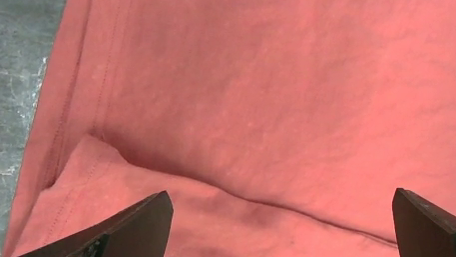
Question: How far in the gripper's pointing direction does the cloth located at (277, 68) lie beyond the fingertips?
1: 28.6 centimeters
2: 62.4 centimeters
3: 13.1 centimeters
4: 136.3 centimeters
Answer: 3

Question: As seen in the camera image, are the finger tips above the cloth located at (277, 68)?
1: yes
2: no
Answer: 2

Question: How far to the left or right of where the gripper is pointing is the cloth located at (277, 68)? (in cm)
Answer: left 0.3 centimeters

